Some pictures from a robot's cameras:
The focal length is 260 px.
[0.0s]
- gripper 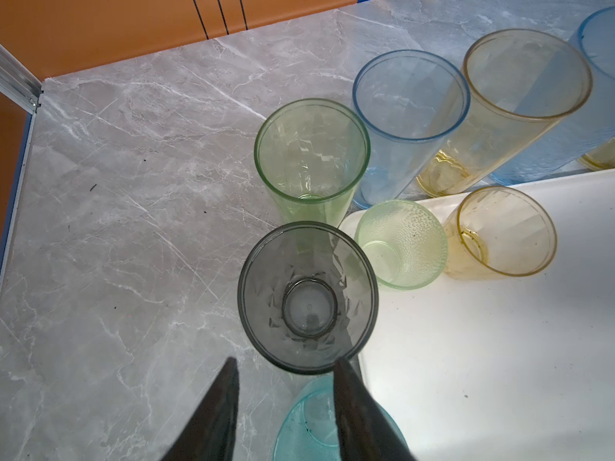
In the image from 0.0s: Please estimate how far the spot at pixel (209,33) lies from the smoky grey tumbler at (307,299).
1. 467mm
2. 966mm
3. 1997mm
1
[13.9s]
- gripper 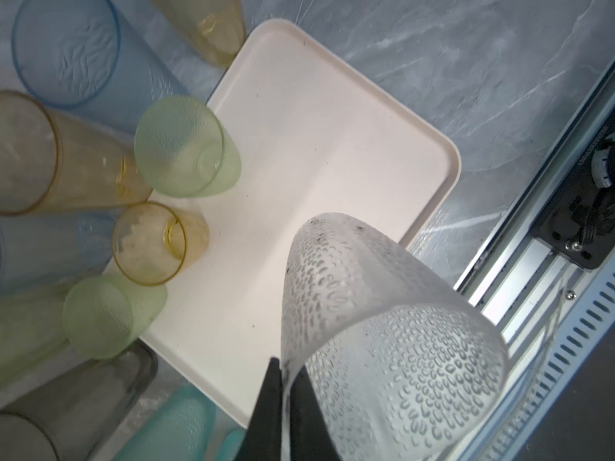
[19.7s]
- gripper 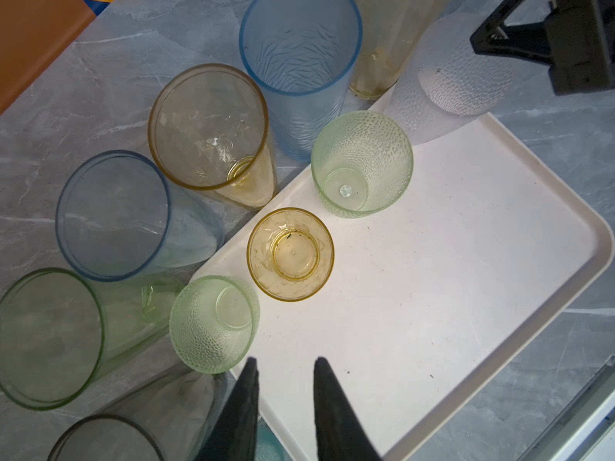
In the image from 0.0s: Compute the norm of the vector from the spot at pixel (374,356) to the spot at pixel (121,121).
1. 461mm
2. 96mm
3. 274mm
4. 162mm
1
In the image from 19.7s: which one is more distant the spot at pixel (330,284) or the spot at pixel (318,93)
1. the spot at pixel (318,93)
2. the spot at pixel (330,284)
2
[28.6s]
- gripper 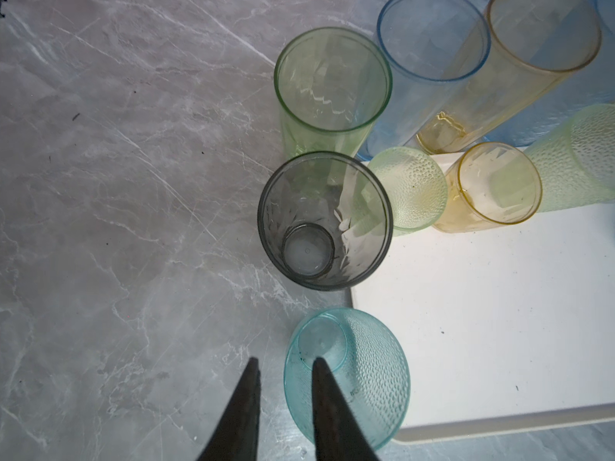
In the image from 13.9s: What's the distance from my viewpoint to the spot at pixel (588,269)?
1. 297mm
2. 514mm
1
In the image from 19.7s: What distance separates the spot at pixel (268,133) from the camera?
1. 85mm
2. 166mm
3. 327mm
2
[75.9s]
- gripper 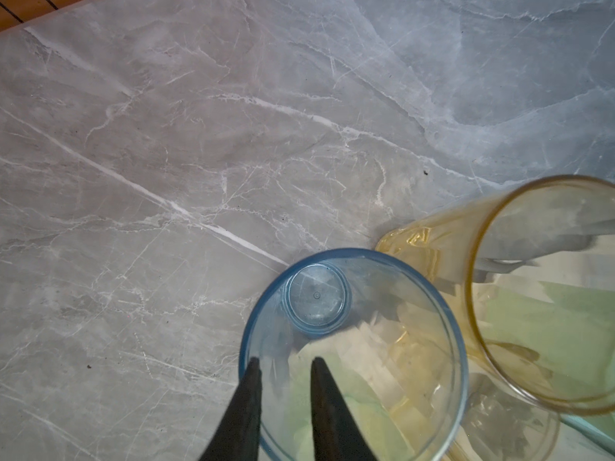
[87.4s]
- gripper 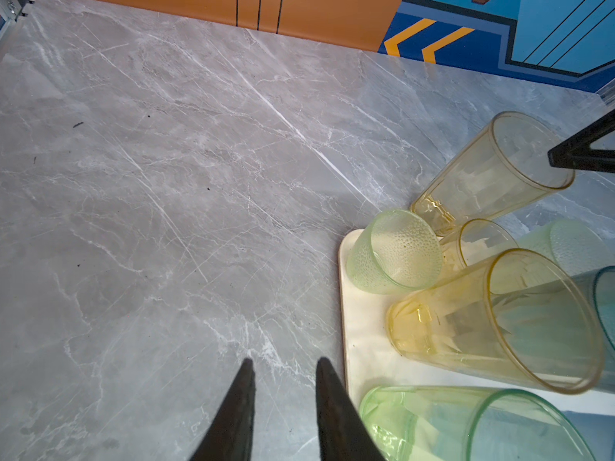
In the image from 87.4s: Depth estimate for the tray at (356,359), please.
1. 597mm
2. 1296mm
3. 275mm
3
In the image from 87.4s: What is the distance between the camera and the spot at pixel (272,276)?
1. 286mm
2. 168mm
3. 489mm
1
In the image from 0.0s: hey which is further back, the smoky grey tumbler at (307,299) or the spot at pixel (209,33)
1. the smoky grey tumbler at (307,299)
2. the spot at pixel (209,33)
2
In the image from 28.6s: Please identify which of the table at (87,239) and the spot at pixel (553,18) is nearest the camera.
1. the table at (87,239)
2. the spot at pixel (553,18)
2
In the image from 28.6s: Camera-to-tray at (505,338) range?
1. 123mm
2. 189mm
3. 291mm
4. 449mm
3
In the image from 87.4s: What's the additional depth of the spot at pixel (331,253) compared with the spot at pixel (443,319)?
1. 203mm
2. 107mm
2
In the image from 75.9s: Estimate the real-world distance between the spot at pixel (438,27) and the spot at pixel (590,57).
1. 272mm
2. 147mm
2
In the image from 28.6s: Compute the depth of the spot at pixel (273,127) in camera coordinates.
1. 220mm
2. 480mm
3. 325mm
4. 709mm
3
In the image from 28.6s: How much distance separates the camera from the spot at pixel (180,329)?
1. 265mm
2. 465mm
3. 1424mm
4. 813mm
1
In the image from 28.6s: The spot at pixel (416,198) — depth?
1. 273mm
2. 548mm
1
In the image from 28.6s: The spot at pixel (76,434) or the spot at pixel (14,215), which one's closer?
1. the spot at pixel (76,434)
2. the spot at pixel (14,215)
1
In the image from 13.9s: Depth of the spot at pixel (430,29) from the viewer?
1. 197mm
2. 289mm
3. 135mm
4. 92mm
2
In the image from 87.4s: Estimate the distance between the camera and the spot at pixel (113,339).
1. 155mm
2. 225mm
2
